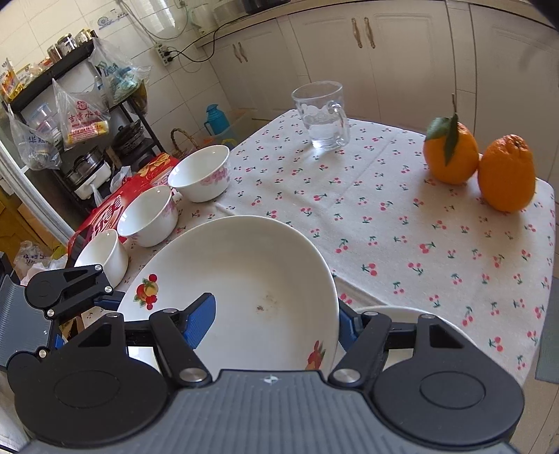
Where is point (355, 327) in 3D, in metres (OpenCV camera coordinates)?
(0.034, 0.035, 0.097)

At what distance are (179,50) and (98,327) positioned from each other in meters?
1.897

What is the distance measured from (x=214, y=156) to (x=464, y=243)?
0.385 metres

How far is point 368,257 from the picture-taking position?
0.251 meters

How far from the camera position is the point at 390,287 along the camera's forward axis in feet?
0.730

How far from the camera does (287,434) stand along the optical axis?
1.53 inches

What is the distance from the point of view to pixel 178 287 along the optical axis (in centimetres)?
18.4

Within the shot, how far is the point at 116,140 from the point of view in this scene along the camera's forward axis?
125.2 centimetres

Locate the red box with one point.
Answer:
[115,213]

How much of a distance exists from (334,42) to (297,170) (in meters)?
0.930

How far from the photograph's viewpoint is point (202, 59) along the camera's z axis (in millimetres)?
1463

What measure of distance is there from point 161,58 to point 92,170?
2.865 ft

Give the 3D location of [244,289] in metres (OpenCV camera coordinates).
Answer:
(-0.018, 0.032, 0.170)

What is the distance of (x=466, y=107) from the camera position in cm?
67.4

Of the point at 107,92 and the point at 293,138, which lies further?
the point at 107,92

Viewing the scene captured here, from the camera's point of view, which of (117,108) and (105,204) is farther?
(117,108)

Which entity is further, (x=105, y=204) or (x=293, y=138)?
(x=105, y=204)

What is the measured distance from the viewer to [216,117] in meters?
1.543
